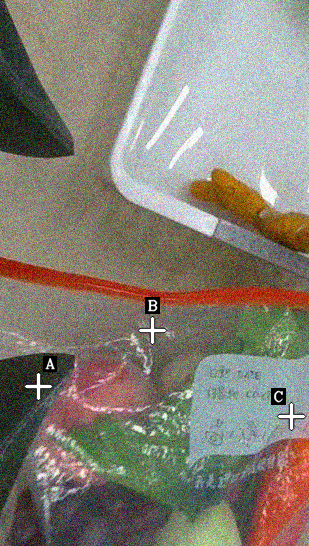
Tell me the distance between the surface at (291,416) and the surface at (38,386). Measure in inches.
7.5
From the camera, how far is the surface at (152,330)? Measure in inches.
10.3
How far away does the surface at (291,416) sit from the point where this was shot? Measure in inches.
10.2
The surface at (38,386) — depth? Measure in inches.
4.3
